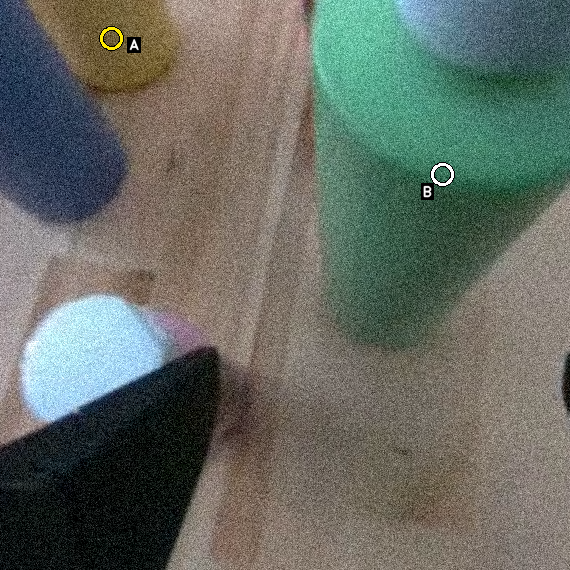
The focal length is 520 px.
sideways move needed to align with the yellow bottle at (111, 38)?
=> left: 10.4 cm
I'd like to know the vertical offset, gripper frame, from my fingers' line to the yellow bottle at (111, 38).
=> up: 8.0 cm
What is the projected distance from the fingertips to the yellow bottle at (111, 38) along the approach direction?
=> about 13.1 cm
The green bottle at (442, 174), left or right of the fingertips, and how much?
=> right: 0.4 cm
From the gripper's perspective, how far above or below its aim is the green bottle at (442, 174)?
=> up: 4.6 cm
